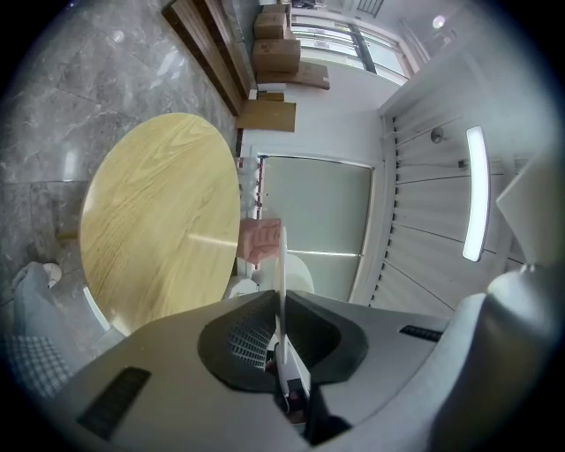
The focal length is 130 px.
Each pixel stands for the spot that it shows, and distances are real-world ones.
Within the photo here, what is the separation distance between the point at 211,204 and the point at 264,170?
81.09 inches

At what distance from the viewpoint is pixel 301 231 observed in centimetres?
237.7

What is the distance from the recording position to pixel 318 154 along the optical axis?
2.03 meters

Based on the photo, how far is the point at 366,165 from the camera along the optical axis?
212.1 cm

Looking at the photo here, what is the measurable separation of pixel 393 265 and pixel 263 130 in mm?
3237

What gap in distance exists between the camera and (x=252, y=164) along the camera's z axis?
6.127 feet

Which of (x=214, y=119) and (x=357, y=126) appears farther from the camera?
(x=357, y=126)

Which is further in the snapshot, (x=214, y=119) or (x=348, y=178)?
(x=348, y=178)

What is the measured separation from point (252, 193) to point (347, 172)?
5.784 feet

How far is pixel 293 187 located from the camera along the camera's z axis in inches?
89.28

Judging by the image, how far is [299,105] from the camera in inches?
73.35

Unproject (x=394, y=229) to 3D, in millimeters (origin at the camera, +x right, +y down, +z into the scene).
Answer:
(2041, 45, 1968)

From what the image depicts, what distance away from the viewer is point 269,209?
2.31 metres

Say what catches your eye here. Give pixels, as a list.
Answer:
- plate [281,260]

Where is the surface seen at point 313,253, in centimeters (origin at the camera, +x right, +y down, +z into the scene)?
(63.1, 51.2, 243.3)

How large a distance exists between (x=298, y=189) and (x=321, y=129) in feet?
3.75

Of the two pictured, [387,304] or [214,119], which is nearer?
[214,119]

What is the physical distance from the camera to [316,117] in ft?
6.25
